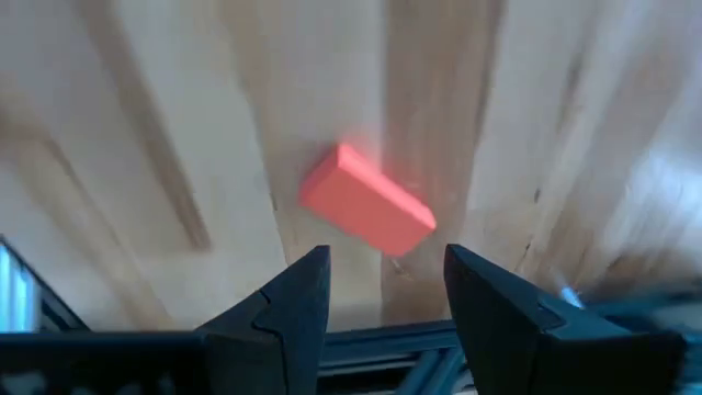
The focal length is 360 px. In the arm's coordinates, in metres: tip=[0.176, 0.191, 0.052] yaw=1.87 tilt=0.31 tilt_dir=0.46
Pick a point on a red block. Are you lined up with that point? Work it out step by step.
Red block: pixel (349, 193)
Going straight down, the gripper lands at: (374, 154)
Error right in the image: about -0.011 m
Error up in the image: about -0.013 m
Image right, in the arm's axes = (cos(yaw), sin(yaw)) = (cos(1.87), sin(1.87)) = (-0.295, 0.956)
Image up, in the arm's axes = (-sin(yaw), cos(yaw)) = (-0.956, -0.295)
Move = error right * image right + error up * image up = -0.011 * (-0.295, 0.956) + (-0.013) * (-0.956, -0.295) = (0.016, -0.007) m
Target = tip + move = (0.176, 0.191) + (0.016, -0.007) = (0.192, 0.184) m
Distance to move = sqrt(0.016^2 + (-0.007)^2) = 0.017 m
Lined up (within 0.02 m)? 0.017 < 0.02, so yes
